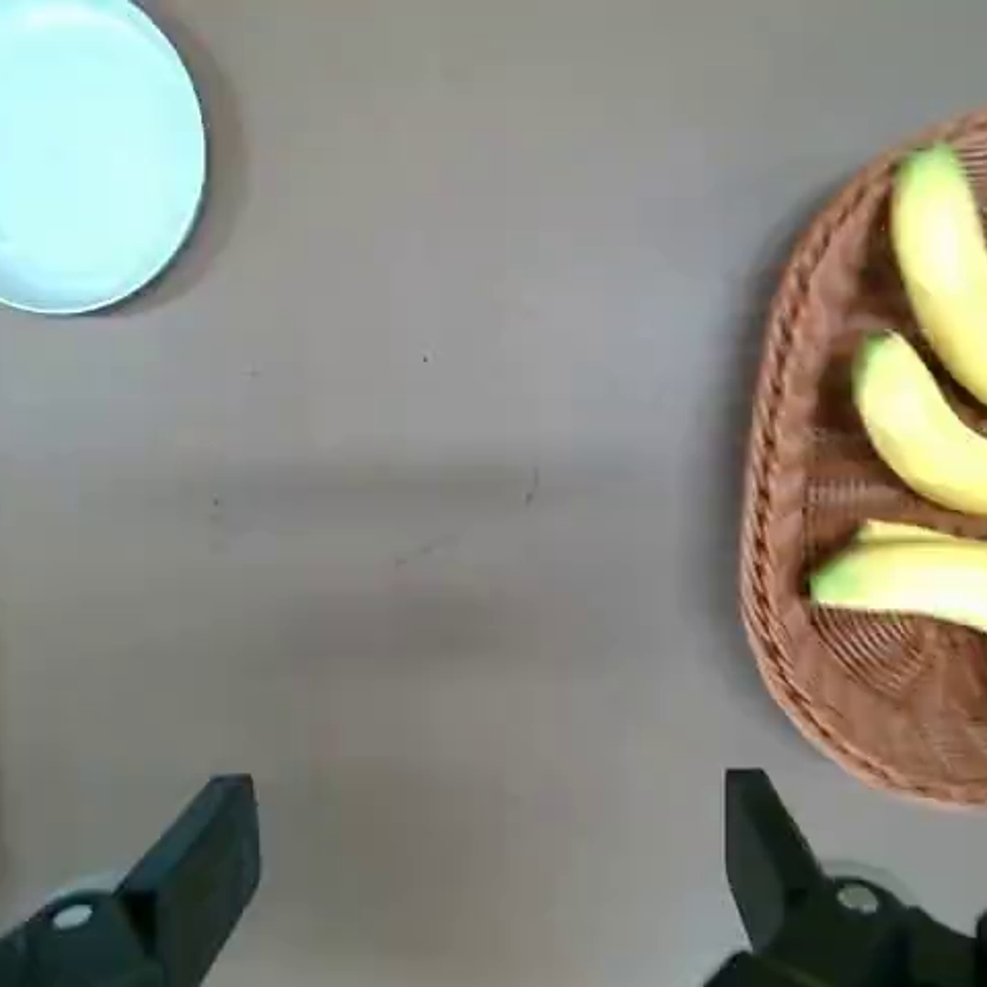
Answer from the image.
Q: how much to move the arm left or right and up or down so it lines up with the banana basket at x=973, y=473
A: right: 223 mm, up: 38 mm
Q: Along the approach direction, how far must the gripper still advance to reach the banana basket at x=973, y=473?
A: 246 mm
